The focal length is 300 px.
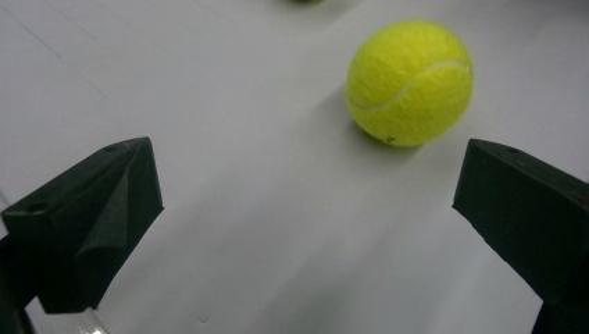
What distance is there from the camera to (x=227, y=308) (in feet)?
0.444

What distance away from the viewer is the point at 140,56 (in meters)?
0.235

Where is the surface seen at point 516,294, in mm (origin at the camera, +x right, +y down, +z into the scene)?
(103, 59, 138)

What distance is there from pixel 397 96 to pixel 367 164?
48 mm

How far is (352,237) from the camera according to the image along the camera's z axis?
0.506ft

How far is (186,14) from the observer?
266 millimetres

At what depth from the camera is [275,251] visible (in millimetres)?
150

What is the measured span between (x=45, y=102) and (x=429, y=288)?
26.6cm

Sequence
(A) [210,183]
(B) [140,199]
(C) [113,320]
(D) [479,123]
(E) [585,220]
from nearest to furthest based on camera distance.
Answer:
(E) [585,220] → (B) [140,199] → (C) [113,320] → (A) [210,183] → (D) [479,123]

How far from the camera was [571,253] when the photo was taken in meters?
0.059

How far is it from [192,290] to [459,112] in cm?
15.6

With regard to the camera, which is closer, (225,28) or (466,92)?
(466,92)

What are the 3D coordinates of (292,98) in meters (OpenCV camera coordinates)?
(0.000, -0.047, 0.209)

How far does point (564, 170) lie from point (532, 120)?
3.9 centimetres

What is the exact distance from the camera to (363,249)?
15.0cm

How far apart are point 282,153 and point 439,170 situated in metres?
0.093

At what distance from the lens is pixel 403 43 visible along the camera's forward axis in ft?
0.465

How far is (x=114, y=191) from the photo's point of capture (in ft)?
0.225

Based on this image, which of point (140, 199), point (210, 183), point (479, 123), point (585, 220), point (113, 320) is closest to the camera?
point (585, 220)

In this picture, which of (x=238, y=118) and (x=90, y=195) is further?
(x=238, y=118)

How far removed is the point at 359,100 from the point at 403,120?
0.025m

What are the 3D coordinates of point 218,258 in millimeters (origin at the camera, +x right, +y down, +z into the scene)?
(-37, 45, 148)

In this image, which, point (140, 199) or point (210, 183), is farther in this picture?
point (210, 183)
